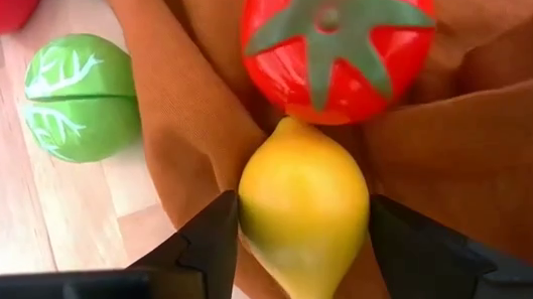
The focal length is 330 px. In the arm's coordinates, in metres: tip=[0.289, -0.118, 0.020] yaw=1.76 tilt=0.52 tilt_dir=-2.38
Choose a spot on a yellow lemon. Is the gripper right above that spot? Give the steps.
Yellow lemon: pixel (303, 205)
Going straight down, the gripper lands at: (304, 207)
Error right in the picture ≈ 0.004 m
Error up in the picture ≈ 0.002 m
Picture right, in the arm's axes = (cos(yaw), sin(yaw)) = (cos(1.76), sin(1.76)) = (-0.188, 0.982)
Picture up, in the arm's axes = (-sin(yaw), cos(yaw)) = (-0.982, -0.188)
Move = error right × picture right + error up × picture up = 0.004 × (-0.188, 0.982) + 0.002 × (-0.982, -0.188) = (-0.003, 0.004) m
Target = tip + move = (0.289, -0.118) + (-0.003, 0.004) = (0.286, -0.114) m
Distance to move = √((-0.003)² + 0.004²) = 0.005 m
Lined up (within 0.02 m)? 0.005 < 0.02, so yes
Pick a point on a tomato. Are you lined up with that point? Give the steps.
Tomato: pixel (335, 38)
Going straight down, the gripper lands at: (304, 207)
Error right in the picture ≈ 0.014 m
Error up in the picture ≈ 0.042 m
Picture right, in the arm's axes = (cos(yaw), sin(yaw)) = (cos(1.76), sin(1.76)) = (-0.188, 0.982)
Picture up, in the arm's axes = (-sin(yaw), cos(yaw)) = (-0.982, -0.188)
Move = error right × picture right + error up × picture up = 0.014 × (-0.188, 0.982) + 0.042 × (-0.982, -0.188) = (-0.044, 0.006) m
Target = tip + move = (0.289, -0.118) + (-0.044, 0.006) = (0.245, -0.112) m
Distance to move = √((-0.044)² + 0.006²) = 0.044 m
Lined up (within 0.02 m)? 0.044 ≥ 0.02, so no
